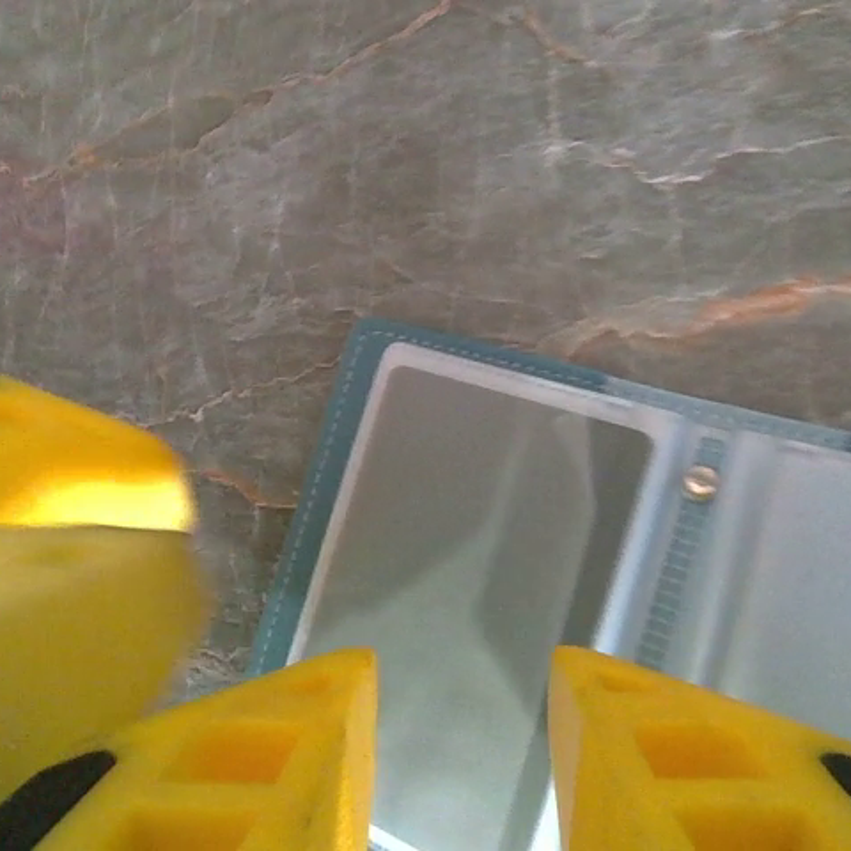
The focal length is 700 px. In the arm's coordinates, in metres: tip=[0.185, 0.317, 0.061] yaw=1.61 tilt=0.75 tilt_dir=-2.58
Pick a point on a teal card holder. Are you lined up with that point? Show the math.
Teal card holder: at (332, 465)
Spot straight below the gripper: (562, 640)
Offset right in the picture ≈ -0.053 m
Offset up in the picture ≈ 0.036 m
Picture right, in the arm's axes = (cos(yaw), sin(yaw)) = (cos(1.61), sin(1.61)) = (-0.039, 0.999)
Picture up, in the arm's axes = (-sin(yaw), cos(yaw)) = (-0.999, -0.039)
Move = offset right × picture right + offset up × picture up = -0.053 × (-0.039, 0.999) + 0.036 × (-0.999, -0.039) = (-0.034, -0.054) m
New position = tip + move = (0.185, 0.317) + (-0.034, -0.054) = (0.151, 0.263) m
Length of the move = √((-0.034)² + (-0.054)²) = 0.064 m
Lined up (within 0.02 m)? 0.064 ≥ 0.02, so no
